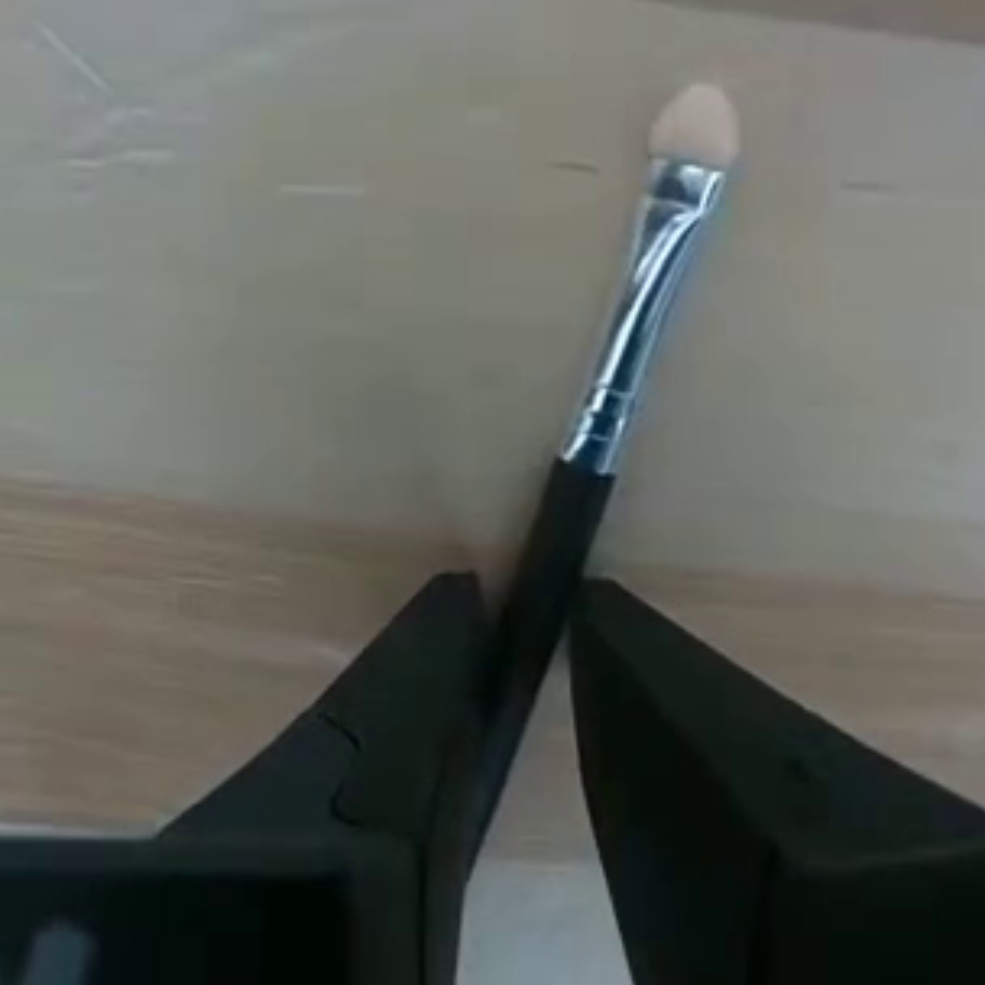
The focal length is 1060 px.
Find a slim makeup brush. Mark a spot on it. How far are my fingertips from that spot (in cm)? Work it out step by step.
Where the fingertips would meet: pixel (519, 612), depth ≈ 10.9 cm
Slim makeup brush: pixel (691, 140), depth ≈ 9.3 cm
Forward = object depth − fingertip depth = 9.3 − 10.9 = -1.6 cm
Right of the fingertips ≈ 1.4 cm
Down from the fingertips ≈ -4.4 cm
Total distance = √(forward² + right² + down²) = √((-1.6)² + 1.4² + (-4.4)²) = 4.9 cm
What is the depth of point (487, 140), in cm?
9.2
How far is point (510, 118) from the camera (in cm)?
9.1
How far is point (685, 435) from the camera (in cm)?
9.9
